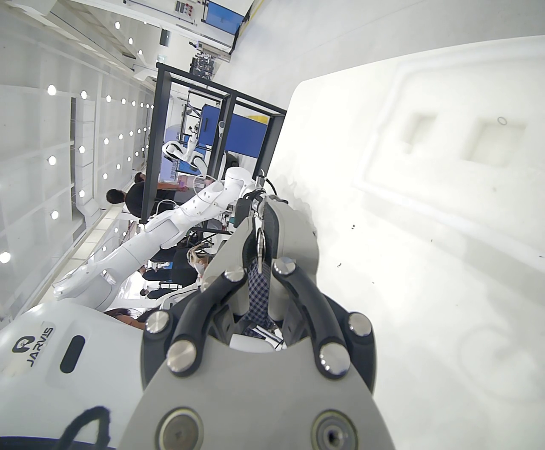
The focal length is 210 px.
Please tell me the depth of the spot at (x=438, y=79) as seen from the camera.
About 24.9 centimetres

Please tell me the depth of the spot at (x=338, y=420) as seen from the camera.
About 4.9 centimetres

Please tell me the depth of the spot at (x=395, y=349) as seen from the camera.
About 28.5 centimetres

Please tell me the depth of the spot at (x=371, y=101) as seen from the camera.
About 38.4 centimetres

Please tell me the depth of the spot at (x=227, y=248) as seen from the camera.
About 10.5 centimetres

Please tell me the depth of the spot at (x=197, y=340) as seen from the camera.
About 6.1 centimetres

